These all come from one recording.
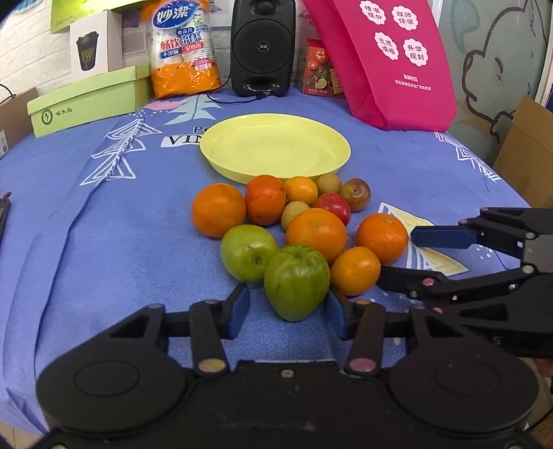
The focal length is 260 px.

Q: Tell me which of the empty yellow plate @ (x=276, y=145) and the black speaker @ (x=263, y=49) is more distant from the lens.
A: The black speaker.
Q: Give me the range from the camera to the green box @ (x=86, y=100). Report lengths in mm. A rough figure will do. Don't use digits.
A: Three hundred thirty-nine millimetres.
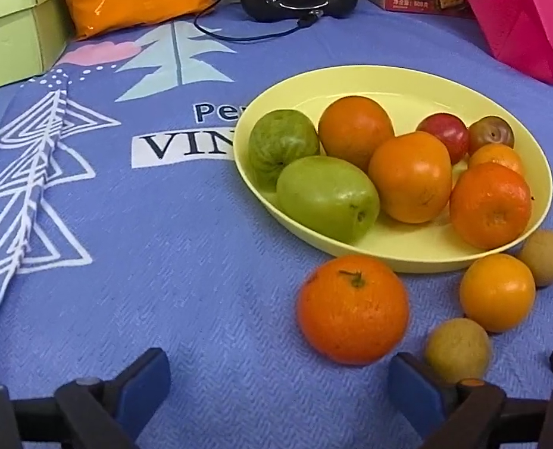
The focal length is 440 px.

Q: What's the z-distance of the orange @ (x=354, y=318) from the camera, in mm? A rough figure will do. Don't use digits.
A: One hundred forty-four millimetres.
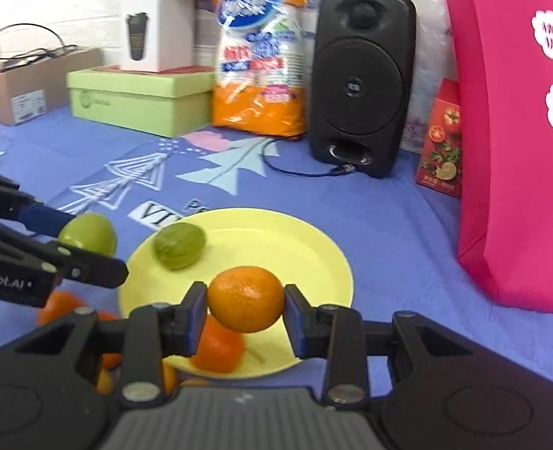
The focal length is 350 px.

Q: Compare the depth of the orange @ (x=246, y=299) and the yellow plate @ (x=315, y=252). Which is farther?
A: The yellow plate.
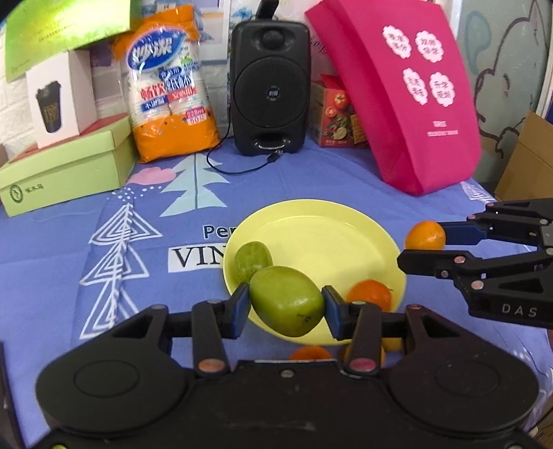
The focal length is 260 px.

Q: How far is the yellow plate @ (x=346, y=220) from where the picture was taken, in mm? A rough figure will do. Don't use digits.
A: Three hundred nine millimetres.
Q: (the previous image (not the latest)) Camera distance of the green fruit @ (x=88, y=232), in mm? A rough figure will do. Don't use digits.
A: One hundred eighty-one millimetres.
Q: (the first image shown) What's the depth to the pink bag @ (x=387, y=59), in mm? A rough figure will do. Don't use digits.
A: Four hundred one millimetres.
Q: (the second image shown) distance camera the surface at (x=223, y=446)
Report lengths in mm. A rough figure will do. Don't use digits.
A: One hundred thirty-one millimetres.
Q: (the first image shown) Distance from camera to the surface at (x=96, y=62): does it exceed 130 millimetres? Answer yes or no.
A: Yes.
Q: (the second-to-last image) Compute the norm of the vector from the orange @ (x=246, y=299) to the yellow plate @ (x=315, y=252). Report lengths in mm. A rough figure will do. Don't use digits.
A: One hundred ninety-four millimetres.
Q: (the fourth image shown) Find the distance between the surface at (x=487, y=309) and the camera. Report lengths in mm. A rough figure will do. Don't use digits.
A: Ninety-five millimetres.
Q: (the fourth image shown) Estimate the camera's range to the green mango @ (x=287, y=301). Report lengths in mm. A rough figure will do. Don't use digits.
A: One hundred twenty-two millimetres.
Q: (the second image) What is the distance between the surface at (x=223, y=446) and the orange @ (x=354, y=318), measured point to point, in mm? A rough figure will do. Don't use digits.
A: Sixty-one millimetres.
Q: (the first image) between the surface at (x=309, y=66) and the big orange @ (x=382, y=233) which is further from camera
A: The surface at (x=309, y=66).
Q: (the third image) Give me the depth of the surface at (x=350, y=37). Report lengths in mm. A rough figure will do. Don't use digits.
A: Three hundred fifty-eight millimetres.
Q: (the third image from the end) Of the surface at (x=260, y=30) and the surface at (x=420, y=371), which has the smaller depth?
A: The surface at (x=420, y=371).
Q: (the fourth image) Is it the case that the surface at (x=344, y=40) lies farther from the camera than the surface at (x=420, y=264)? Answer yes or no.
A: Yes.
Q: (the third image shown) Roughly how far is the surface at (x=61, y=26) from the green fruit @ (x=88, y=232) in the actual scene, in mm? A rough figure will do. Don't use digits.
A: Eight hundred sixty-two millimetres.
